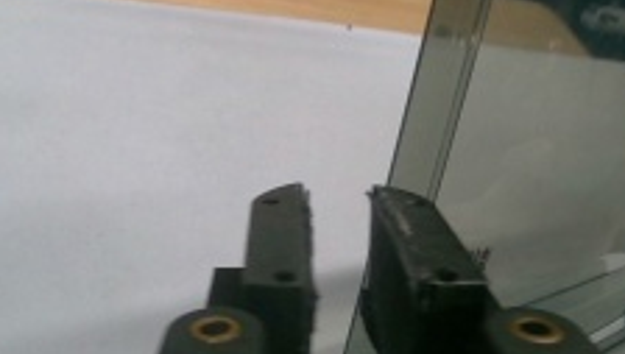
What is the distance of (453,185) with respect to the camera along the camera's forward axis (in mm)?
152

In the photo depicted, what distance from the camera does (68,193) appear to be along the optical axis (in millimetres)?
174

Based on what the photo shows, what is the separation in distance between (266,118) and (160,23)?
0.190ft

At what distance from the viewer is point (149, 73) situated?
0.742 feet

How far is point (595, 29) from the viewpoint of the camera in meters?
0.175

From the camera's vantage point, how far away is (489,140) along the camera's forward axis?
15.9cm

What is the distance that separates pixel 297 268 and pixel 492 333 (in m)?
0.028

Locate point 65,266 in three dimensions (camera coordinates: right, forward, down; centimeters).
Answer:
(-6.7, 15.9, 2.4)

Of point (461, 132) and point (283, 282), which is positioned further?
point (461, 132)

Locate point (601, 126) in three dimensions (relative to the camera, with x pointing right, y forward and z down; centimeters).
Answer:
(9.0, 19.8, -1.5)

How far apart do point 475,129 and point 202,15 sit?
0.158 m

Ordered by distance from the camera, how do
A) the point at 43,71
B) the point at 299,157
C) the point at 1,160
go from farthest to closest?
the point at 299,157 > the point at 43,71 > the point at 1,160

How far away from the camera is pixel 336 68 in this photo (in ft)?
0.998

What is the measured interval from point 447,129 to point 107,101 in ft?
0.393

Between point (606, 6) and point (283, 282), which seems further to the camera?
point (606, 6)

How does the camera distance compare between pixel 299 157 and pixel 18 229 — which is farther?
pixel 299 157

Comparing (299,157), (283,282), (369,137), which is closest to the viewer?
(283,282)

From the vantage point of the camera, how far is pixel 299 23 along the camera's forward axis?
1.023 feet

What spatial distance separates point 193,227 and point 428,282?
12.4 cm

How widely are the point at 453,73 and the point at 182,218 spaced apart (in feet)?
0.323

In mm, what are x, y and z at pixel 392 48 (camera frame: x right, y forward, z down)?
(44, 352, -71)

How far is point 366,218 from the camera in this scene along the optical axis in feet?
0.799

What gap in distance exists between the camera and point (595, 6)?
0.171 m
